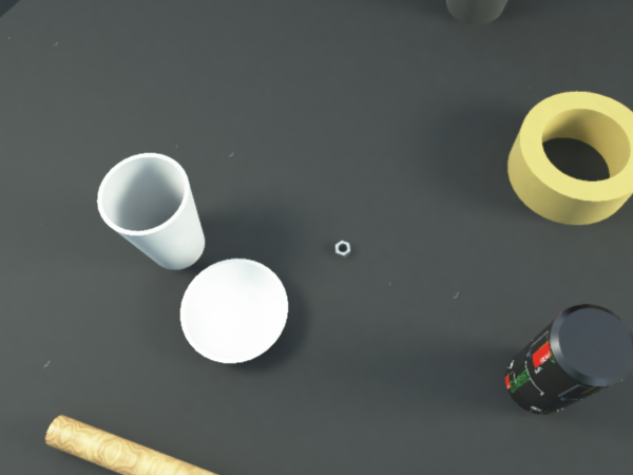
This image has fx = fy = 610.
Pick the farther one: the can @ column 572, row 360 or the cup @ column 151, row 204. the cup
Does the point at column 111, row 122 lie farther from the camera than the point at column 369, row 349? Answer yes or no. yes
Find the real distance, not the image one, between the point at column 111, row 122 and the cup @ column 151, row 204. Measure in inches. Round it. about 6 in
